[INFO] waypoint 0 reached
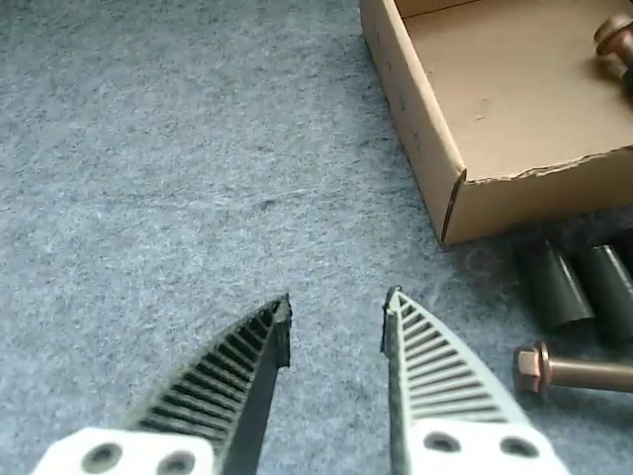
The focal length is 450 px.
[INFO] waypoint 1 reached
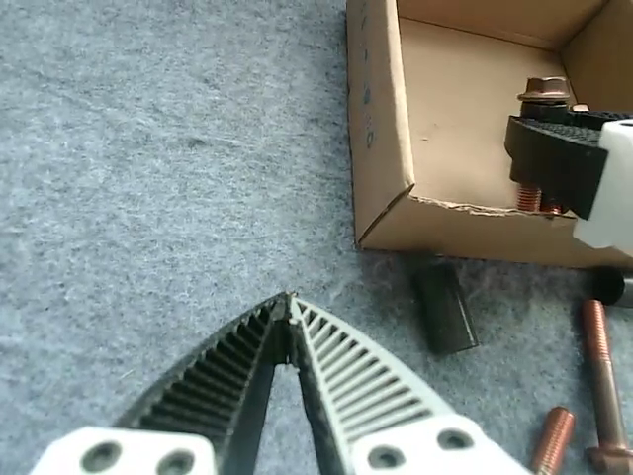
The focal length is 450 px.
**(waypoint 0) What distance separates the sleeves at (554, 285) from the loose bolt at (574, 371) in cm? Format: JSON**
{"value_cm": 3.1}

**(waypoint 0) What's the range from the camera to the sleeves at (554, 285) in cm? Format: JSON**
{"value_cm": 16.6}

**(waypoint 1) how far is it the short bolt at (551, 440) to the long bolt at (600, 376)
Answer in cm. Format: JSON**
{"value_cm": 3.9}

